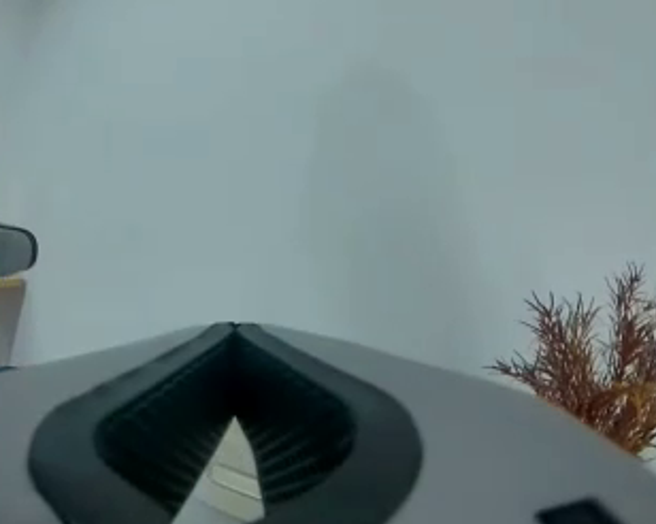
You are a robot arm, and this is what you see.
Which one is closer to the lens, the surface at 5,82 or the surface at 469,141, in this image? The surface at 469,141.
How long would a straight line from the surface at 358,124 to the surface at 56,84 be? 135.4 cm.
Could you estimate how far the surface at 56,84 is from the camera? 91.8 cm.
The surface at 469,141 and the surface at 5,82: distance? 215.8 cm.
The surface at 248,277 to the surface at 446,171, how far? 44.2 cm.
